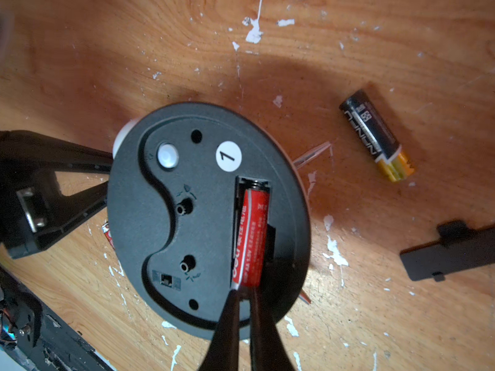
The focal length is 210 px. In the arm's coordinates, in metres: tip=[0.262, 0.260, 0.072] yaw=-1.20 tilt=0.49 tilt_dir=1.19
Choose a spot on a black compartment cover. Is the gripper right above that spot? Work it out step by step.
Black compartment cover: at (469, 249)
Where the gripper would land: (247, 299)
Gap right in the image: about 0.102 m
Gap up in the image: about 0.016 m
Image right, in the arm's axes = (cos(yaw), sin(yaw)) = (cos(-1.20), sin(-1.20)) = (0.362, -0.932)
Image up, in the arm's axes = (-sin(yaw), cos(yaw)) = (0.932, 0.362)
Move = gap right * image right + gap up * image up = 0.102 * (0.362, -0.932) + 0.016 * (0.932, 0.362) = (0.052, -0.089) m
Target = tip + move = (0.262, 0.260) + (0.052, -0.089) = (0.314, 0.171) m
Length of the move = sqrt(0.052^2 + (-0.089)^2) = 0.103 m
Lined up (within 0.02 m)? 0.103 >= 0.02, so no
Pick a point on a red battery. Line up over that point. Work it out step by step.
Red battery: at (253, 234)
Where the gripper would land: (247, 299)
Gap right in the image: about 0.001 m
Gap up in the image: about 0.028 m
Image right, in the arm's axes = (cos(yaw), sin(yaw)) = (cos(-1.20), sin(-1.20)) = (0.362, -0.932)
Image up, in the arm's axes = (-sin(yaw), cos(yaw)) = (0.932, 0.362)
Move = gap right * image right + gap up * image up = 0.001 * (0.362, -0.932) + 0.028 * (0.932, 0.362) = (0.026, 0.009) m
Target = tip + move = (0.262, 0.260) + (0.026, 0.009) = (0.288, 0.269) m
Length of the move = sqrt(0.026^2 + 0.009^2) = 0.028 m
Already lined up (within 0.02 m)? 0.028 >= 0.02, so no
